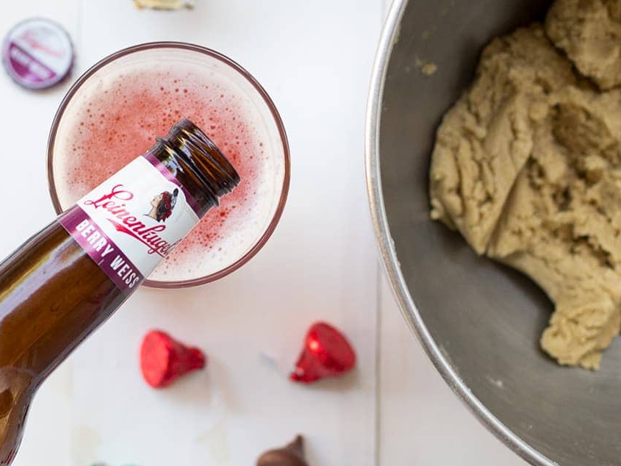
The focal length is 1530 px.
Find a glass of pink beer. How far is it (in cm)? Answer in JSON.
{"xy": [152, 109], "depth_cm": 57.6}
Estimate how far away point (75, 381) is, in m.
0.614
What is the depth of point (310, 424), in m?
0.614
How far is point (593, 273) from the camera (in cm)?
57.5
